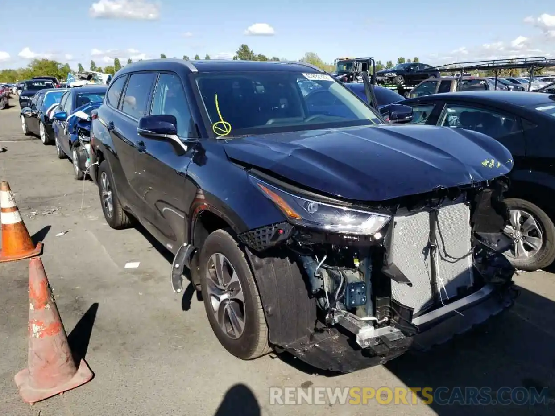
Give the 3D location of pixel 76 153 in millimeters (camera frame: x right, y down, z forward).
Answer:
(-3934, -1066, 8992)

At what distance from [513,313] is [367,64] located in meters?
8.72

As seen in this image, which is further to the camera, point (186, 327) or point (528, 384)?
point (186, 327)

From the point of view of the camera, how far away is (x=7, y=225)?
5.11m

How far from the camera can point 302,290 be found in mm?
2671

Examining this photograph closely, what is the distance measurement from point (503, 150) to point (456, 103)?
230cm

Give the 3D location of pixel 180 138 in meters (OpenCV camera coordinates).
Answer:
(-0.74, -0.53, 3.48)

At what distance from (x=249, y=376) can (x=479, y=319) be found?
1.55 metres

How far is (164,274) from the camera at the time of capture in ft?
15.6

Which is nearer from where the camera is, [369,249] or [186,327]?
[369,249]

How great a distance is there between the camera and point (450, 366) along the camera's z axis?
3.12m

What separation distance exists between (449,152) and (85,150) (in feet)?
24.0

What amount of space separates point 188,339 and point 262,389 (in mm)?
846

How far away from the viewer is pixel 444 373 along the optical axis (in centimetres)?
305

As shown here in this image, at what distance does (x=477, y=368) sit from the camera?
310 centimetres

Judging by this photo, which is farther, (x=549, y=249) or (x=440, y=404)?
(x=549, y=249)

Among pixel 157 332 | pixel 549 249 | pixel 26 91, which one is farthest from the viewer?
pixel 26 91

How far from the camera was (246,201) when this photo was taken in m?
2.70

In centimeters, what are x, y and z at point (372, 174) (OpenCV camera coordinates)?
(51, -18, 250)

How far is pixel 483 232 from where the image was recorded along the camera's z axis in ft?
10.7

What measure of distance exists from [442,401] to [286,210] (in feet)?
5.08

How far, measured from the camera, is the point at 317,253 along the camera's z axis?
2635 millimetres

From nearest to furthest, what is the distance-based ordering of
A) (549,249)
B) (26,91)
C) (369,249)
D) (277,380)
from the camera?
(369,249) < (277,380) < (549,249) < (26,91)
